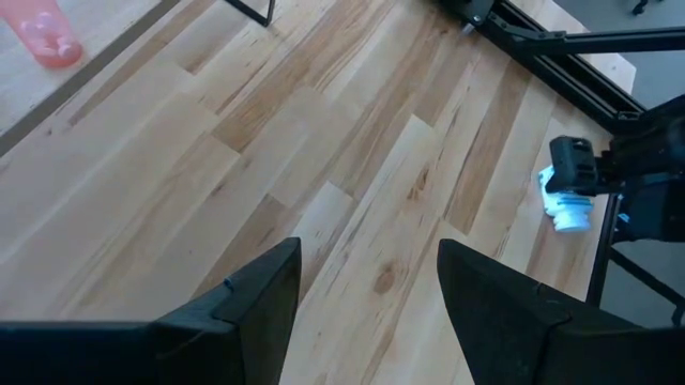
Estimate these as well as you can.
Question: How far does the spot at (x=491, y=182) lie from the point of view of this shot?
Answer: 442 millimetres

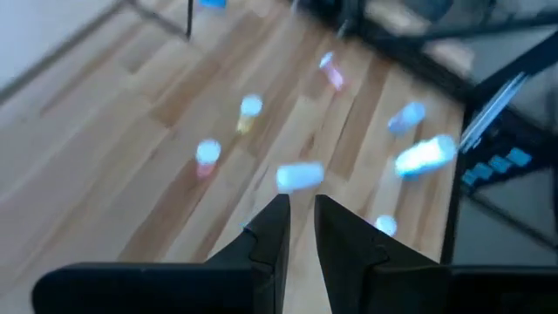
Question: How far does the spot at (x=198, y=20) lie from the point of view of this shot?
Answer: 473 millimetres

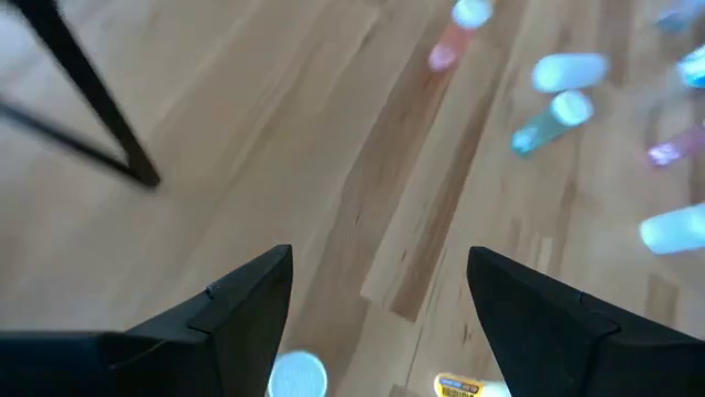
Question: How far does the spot at (x=117, y=33) lie from the point of view of this shot?
Answer: 257 millimetres

